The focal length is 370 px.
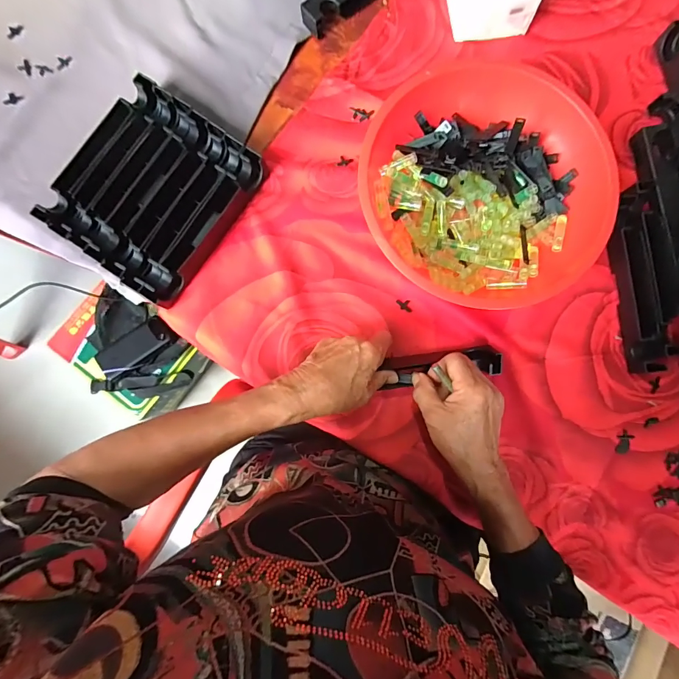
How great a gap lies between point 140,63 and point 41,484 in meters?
0.48

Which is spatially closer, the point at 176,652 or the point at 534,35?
the point at 176,652

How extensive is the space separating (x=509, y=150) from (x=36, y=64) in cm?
56.3

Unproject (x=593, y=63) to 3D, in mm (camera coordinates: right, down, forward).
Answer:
(316, -338, 450)

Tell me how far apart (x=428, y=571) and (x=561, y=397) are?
254 mm

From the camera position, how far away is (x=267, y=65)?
0.47 m

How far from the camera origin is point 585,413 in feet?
1.30

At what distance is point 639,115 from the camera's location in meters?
0.44

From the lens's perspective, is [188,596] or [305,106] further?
[305,106]

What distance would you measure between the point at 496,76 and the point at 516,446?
0.40 metres

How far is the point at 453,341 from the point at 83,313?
2.848 ft

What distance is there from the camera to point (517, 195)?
402 millimetres

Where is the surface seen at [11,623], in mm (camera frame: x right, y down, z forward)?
(-155, 137, 188)

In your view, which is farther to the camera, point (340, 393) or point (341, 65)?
point (341, 65)

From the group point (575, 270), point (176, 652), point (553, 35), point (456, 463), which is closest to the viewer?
point (176, 652)

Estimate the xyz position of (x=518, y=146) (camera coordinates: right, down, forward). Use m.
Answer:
(0.200, -0.211, 0.405)

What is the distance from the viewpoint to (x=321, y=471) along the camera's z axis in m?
0.37

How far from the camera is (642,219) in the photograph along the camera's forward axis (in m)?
0.40

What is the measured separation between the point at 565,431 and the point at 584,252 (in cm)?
19.2

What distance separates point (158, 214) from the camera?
1.413 ft

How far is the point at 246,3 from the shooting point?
49.2 centimetres

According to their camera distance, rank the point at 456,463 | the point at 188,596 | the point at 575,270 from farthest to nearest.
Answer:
the point at 575,270 → the point at 456,463 → the point at 188,596

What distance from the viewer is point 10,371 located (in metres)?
1.07
